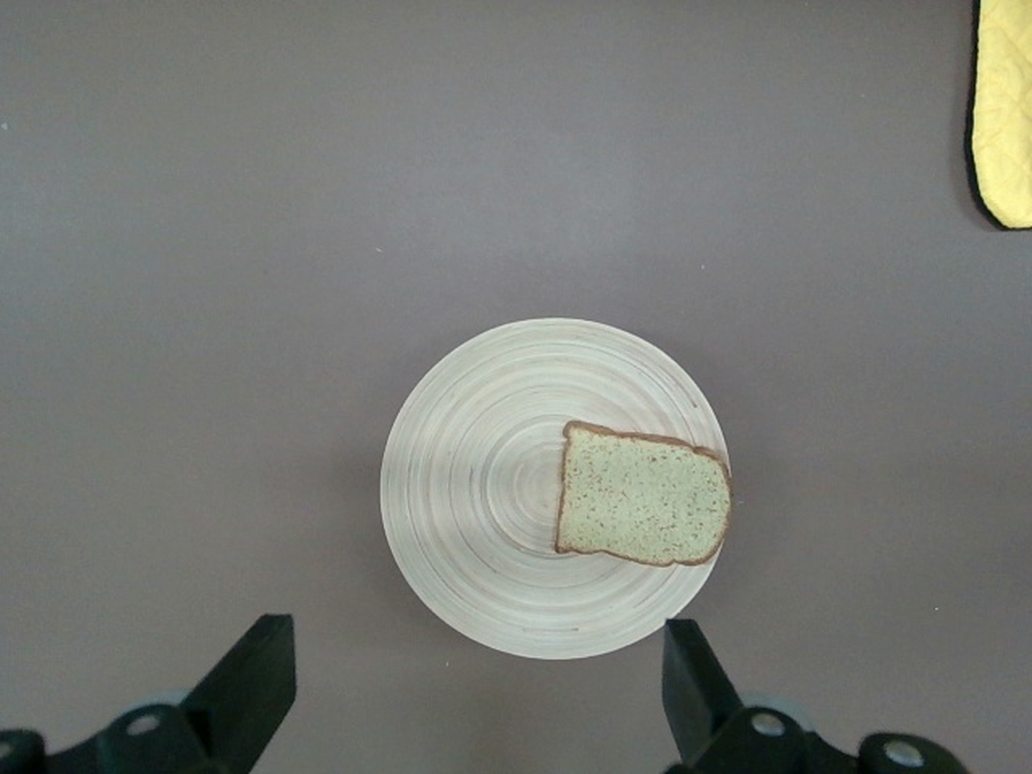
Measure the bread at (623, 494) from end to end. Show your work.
Actual span ~ 13.6 cm
Edge pixels: (563, 486), (730, 508)
Span in the image = sqrt((730 - 563)**2 + (508 - 486)**2) = 168 px
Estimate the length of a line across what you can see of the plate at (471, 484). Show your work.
Actual span ~ 29.5 cm
Edge pixels: (538, 656), (566, 320)
Span in the image = sqrt((566 - 538)**2 + (656 - 320)**2) = 337 px
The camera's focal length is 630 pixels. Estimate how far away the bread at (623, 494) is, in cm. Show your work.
Distance from the camera = focal length * actual span / span in the image = 630 * 13.6 / 168 = 51.0 cm
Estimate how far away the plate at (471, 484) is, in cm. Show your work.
Distance from the camera = focal length * actual span / span in the image = 630 * 29.5 / 337 = 55.1 cm
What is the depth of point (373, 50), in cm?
52.0
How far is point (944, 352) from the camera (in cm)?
53.8
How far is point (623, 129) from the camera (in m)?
0.52
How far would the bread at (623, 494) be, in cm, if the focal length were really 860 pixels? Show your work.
Distance from the camera = focal length * actual span / span in the image = 860 * 13.6 / 168 = 69.6 cm
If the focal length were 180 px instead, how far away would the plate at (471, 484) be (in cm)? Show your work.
Distance from the camera = focal length * actual span / span in the image = 180 * 29.5 / 337 = 15.8 cm
